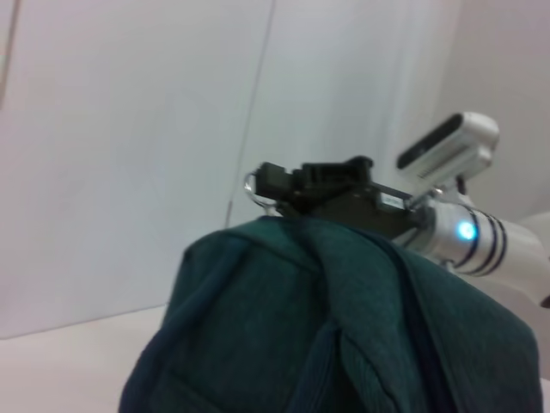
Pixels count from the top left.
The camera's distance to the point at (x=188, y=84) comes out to 59.8 centimetres.
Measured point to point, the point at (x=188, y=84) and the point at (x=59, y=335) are 29.8 centimetres apart.
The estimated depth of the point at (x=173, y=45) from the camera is 55.9 centimetres.
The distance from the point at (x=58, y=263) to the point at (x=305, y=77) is 48.9 centimetres.
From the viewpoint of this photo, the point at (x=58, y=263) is 51.0 centimetres away.
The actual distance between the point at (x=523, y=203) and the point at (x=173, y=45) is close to 106.1 centimetres.
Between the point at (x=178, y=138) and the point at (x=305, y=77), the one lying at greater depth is the point at (x=305, y=77).
